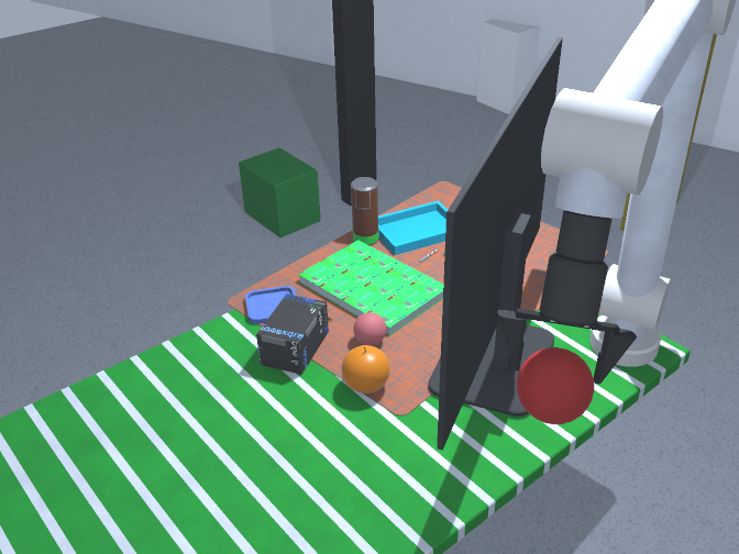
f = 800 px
(1) What's the as-the-crow-flies distance from the tray at 265,302 to the can at 365,210?
Solution: Around 0.9 ft.
(2) How distant is pixel 284,346 from the ball at 370,329?
Solution: I get 0.5 ft.
(3) Please identify which of the monitor at 493,259 and the ball at 370,329 is nearest the camera.
Solution: The monitor sits closer.
(4) Camera distance of pixel 307,312?
Solution: Looks like 4.4 ft.
